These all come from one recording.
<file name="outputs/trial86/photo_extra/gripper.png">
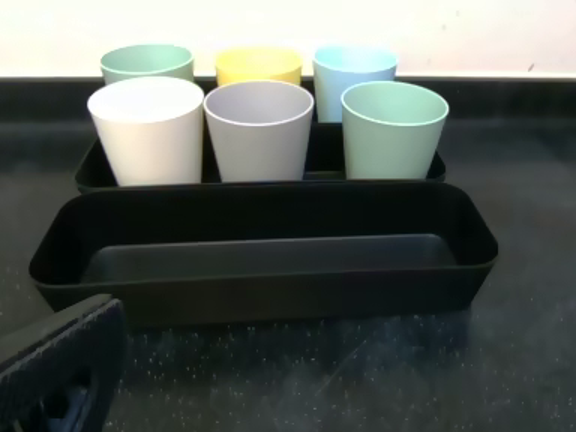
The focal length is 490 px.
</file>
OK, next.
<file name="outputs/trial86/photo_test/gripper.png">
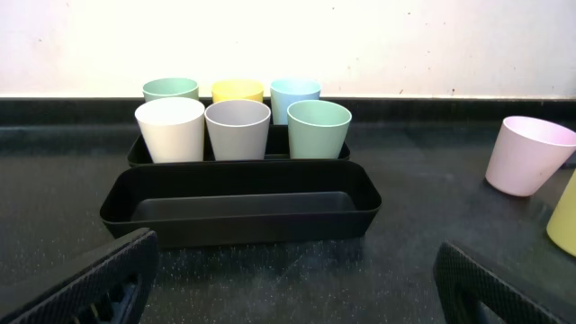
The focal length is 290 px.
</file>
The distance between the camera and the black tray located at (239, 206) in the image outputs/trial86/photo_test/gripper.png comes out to 12.8 inches.
